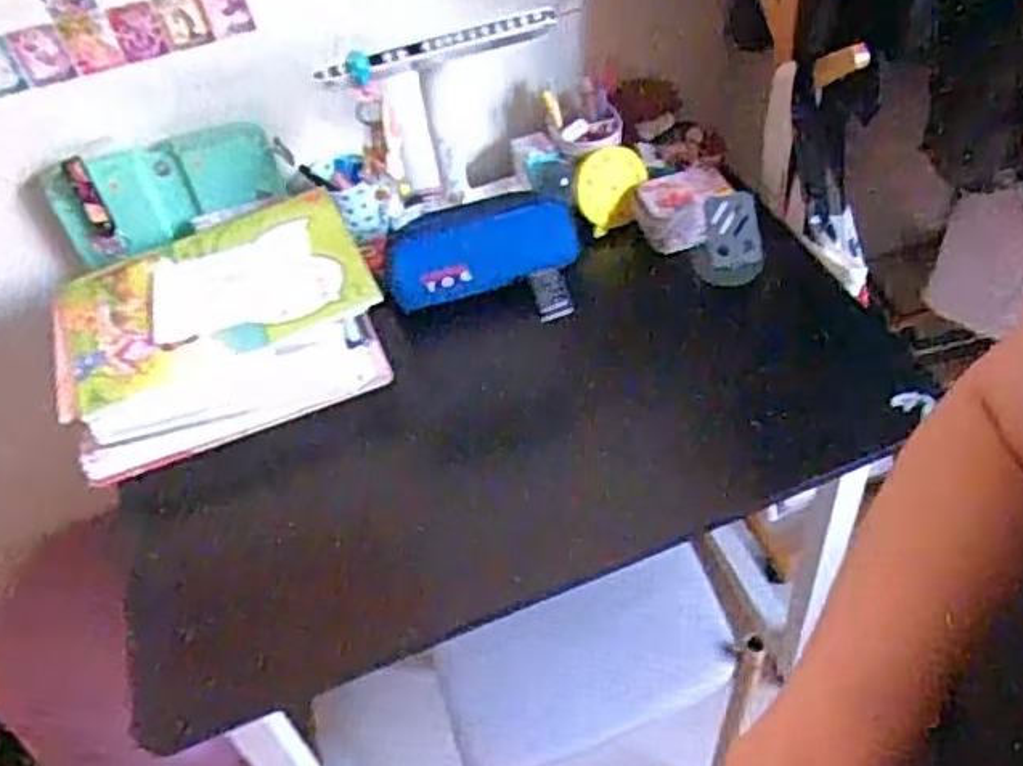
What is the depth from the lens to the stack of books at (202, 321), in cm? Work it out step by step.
Opposite edges: (54, 399), (377, 282)
True size across the view: about 37.1 cm
Size in pixels = sqrt((377 - 54)^2 + (399 - 282)^2) = 344 px
Focal length: about 900 px
Distance from the camera = focal length * true size / size in pixels = 900 * 37.1 / 344 = 97.1 cm
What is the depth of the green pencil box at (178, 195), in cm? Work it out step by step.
Opposite edges: (57, 221), (273, 146)
True size across the view: about 25.3 cm
Size in pixels = sqrt((273 - 57)^2 + (221 - 146)^2) = 229 px
Distance from the camera = focal length * true size / size in pixels = 900 * 25.3 / 229 = 99.4 cm
